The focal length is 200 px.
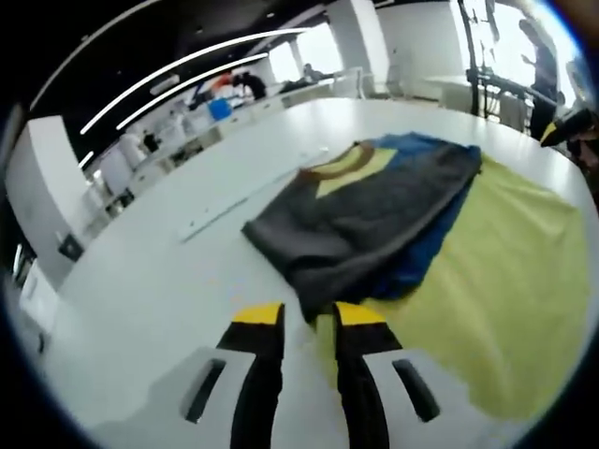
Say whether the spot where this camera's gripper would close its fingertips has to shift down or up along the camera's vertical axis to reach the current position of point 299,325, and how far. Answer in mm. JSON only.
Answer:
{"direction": "down", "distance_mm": 24}

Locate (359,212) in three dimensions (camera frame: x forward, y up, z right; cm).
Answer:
(19.1, 0.8, 5.2)

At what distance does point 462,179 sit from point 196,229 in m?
0.364

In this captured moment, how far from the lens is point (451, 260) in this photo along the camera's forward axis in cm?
12.5

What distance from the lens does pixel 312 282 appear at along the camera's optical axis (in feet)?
0.457

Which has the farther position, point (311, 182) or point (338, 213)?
point (311, 182)

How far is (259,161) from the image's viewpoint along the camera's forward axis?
38.7 cm

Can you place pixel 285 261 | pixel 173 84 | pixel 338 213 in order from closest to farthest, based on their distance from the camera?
1. pixel 285 261
2. pixel 338 213
3. pixel 173 84

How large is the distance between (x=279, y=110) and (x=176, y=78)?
4625 millimetres

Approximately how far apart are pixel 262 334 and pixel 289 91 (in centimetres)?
262.0

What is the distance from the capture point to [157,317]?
157 mm

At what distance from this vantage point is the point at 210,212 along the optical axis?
0.934ft

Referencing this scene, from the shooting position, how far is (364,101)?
63.0cm

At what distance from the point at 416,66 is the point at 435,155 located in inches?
184.94

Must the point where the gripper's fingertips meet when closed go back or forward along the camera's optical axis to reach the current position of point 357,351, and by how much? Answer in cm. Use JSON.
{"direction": "back", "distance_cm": 5.9}

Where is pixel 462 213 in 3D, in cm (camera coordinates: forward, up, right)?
(15.1, 0.7, 15.3)

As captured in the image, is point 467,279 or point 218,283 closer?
point 467,279

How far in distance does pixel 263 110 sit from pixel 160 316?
226.4cm

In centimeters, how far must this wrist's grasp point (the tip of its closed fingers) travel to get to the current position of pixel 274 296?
3.8

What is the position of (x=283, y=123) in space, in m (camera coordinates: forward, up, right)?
(0.618, 0.335, -0.082)

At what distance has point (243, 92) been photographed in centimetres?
397.0

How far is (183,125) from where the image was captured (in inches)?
66.62

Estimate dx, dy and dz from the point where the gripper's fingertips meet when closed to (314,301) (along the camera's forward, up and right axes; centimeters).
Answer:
(0.3, -0.4, 0.7)

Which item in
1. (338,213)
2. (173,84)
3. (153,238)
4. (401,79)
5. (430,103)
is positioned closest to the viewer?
(338,213)

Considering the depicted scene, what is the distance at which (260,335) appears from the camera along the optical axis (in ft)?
0.251

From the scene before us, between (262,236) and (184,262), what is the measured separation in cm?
11.5
